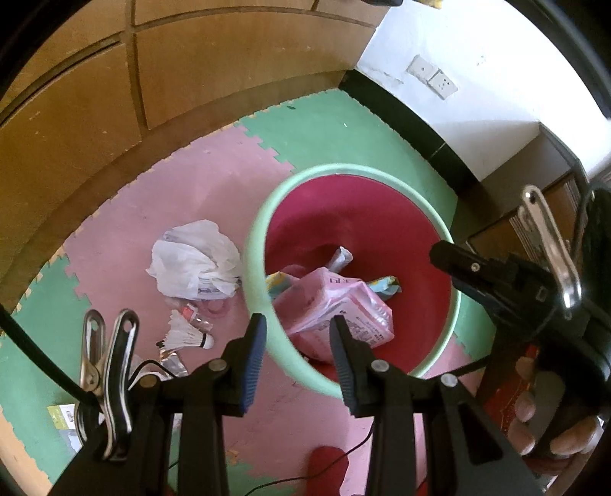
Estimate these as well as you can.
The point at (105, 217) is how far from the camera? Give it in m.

0.370 m, roughly.

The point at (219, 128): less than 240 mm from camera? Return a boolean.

False

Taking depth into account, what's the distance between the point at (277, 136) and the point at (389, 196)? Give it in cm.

Roughly 42.4 cm in a straight line.

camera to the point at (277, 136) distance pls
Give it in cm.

56.6 cm or so.

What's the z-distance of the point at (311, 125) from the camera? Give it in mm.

Somewhere near 622 mm.

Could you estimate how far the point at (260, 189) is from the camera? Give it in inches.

19.4 in from the camera.

